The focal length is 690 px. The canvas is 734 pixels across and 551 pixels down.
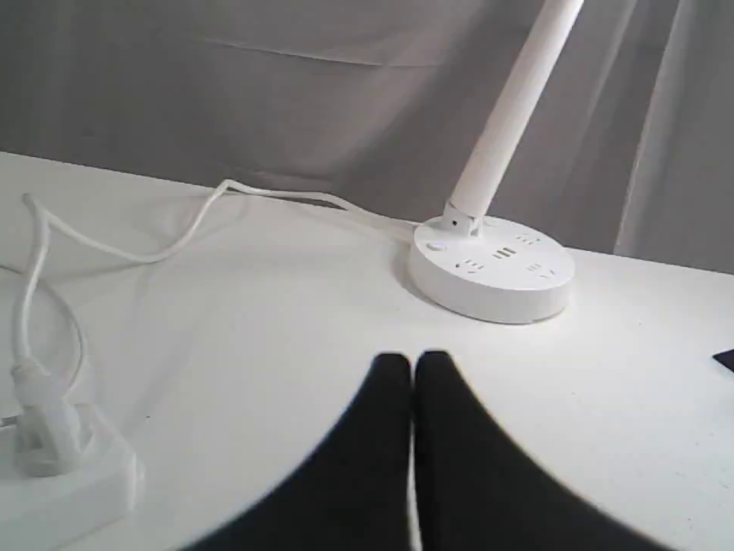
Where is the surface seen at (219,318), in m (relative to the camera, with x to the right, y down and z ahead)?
(-0.109, 0.032, 0.520)

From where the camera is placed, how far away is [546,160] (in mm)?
1471

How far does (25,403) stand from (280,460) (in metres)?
0.137

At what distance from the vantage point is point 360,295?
0.578 meters

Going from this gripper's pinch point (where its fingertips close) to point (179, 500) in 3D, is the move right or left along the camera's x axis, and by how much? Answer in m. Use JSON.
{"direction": "left", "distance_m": 0.104}

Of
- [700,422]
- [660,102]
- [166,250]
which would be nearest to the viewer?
[700,422]

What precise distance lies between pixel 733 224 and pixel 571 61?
50.1 cm

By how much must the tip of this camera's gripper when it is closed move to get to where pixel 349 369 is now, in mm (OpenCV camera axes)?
(-21, 43, 362)

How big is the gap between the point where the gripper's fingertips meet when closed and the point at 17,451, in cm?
27.3

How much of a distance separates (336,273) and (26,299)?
0.898ft

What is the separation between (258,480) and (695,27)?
51.45 inches

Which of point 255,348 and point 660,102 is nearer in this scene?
point 255,348

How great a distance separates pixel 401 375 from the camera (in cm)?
10.7

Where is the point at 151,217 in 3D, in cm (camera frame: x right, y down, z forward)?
(-20.1, -5.5, 65.6)

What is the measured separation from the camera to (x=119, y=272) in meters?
0.563

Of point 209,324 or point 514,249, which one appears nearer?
point 209,324

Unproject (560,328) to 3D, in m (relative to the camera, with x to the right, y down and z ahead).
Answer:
(0.161, 0.044, 0.568)

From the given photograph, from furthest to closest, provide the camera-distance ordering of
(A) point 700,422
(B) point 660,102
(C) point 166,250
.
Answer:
(B) point 660,102, (C) point 166,250, (A) point 700,422

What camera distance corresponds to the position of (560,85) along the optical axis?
1402mm

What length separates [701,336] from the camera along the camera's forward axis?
1.916 feet

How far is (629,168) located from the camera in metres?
1.446

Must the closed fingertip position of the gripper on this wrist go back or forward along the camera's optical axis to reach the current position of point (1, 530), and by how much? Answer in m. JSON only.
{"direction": "forward", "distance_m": 0.186}

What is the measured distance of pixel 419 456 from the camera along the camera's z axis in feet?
0.321

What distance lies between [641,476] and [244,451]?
237 millimetres

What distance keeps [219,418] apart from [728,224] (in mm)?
1358

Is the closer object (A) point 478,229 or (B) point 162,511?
(B) point 162,511

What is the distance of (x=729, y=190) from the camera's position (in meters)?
1.423
